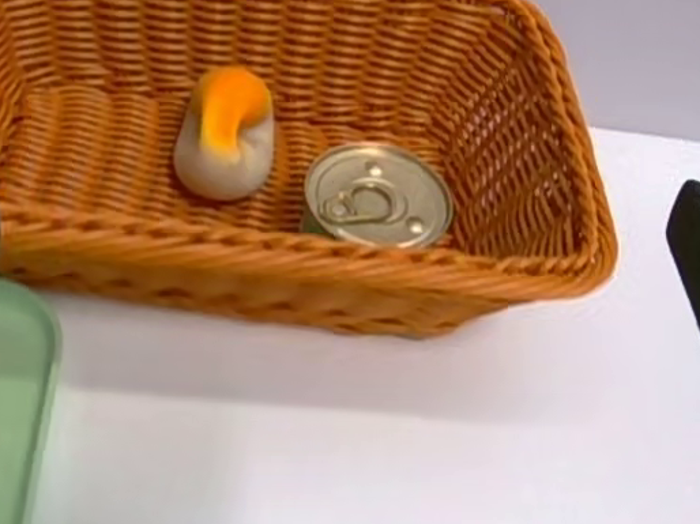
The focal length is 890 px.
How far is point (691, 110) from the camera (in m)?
0.525
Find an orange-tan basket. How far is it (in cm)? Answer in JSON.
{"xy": [67, 17], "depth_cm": 44.5}
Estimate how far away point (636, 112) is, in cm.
52.7
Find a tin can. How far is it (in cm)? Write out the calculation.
Pixel: (376, 191)
Edges: (306, 189), (452, 200)
Span in pixels = sqrt((452 - 306)^2 + (200 - 189)^2) = 146 px
Physical span: about 6.7 cm
Distance = focal length * physical span / span in pixels = 890 * 6.7 / 146 = 40.8 cm
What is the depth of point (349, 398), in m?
0.387
